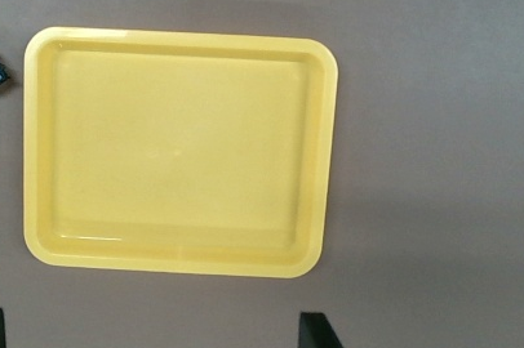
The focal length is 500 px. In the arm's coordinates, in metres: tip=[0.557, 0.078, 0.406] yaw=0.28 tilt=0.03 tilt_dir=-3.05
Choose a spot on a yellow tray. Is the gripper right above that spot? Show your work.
Yellow tray: at (180, 152)
Spot straight below the gripper: (188, 155)
Gap right in the image ≈ -0.010 m
Gap up in the image ≈ 0.003 m
Image right, in the arm's axes = (cos(yaw), sin(yaw)) = (cos(0.28), sin(0.28)) = (0.961, 0.276)
Image up, in the arm's axes = (-sin(yaw), cos(yaw)) = (-0.276, 0.961)
Move = gap right * image right + gap up * image up = -0.010 * (0.961, 0.276) + 0.003 * (-0.276, 0.961) = (-0.010, 0.000) m
Target = tip + move = (0.557, 0.078) + (-0.010, 0.000) = (0.547, 0.078) m
Length of the move = sqrt((-0.010)^2 + 0.000^2) = 0.010 m
Lined up (within 0.02 m)? 0.010 < 0.02, so yes
